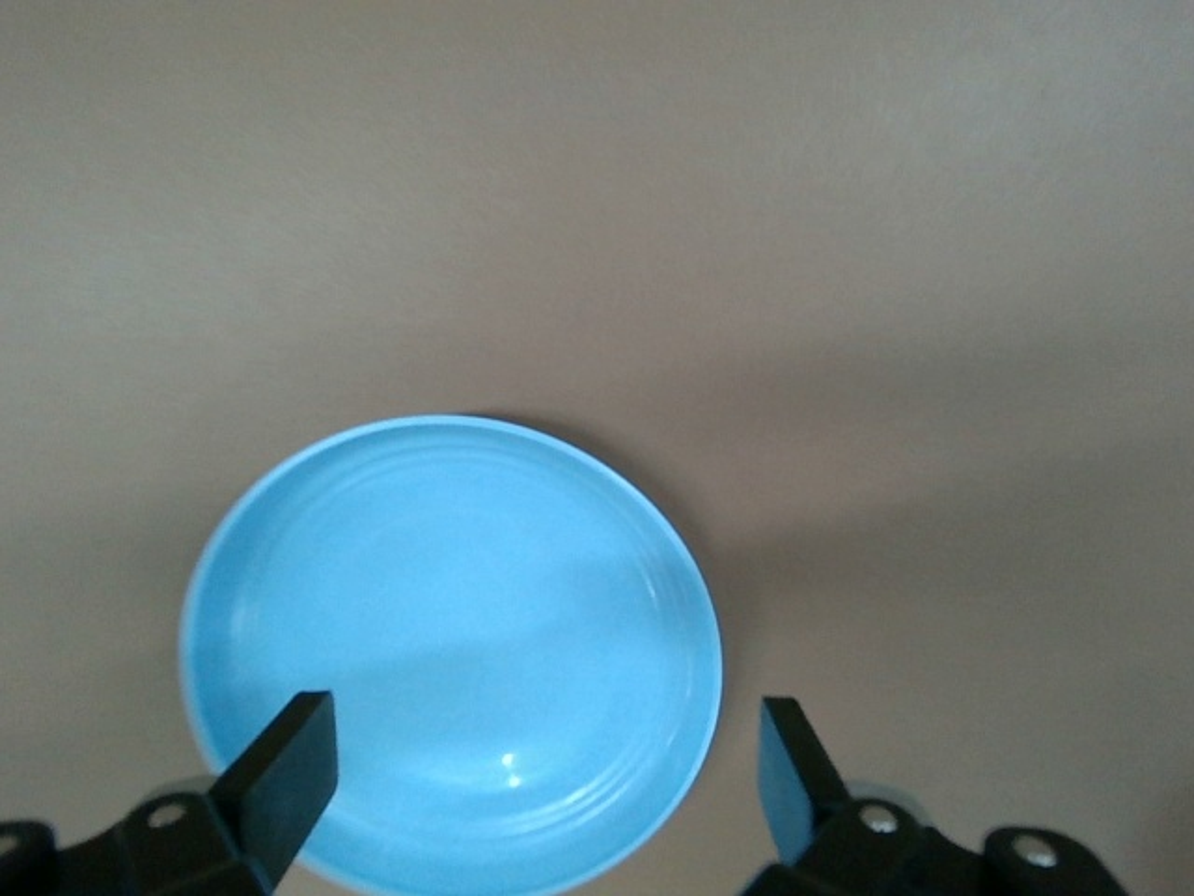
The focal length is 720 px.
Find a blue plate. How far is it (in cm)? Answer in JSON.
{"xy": [499, 611], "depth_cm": 28.1}
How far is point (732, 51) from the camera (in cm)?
24.8
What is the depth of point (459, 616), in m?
0.281
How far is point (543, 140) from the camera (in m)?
0.253
